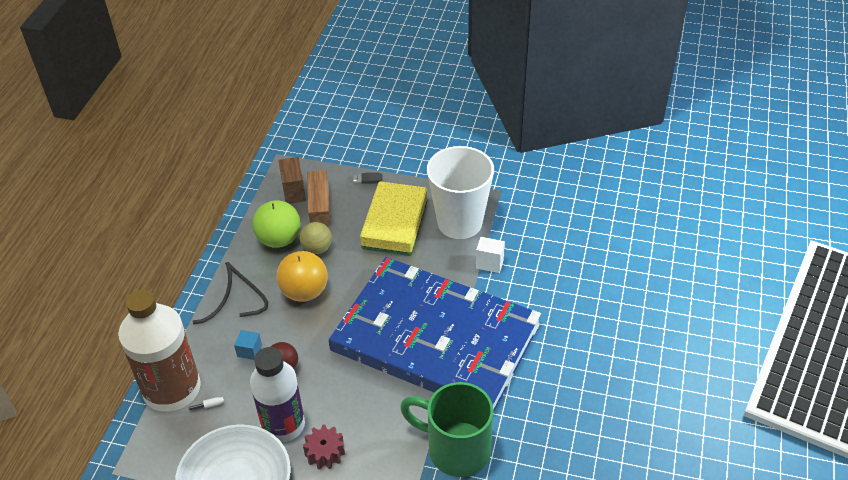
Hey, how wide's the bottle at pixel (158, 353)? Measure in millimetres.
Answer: about 68 mm
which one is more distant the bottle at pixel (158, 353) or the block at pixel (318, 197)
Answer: the block
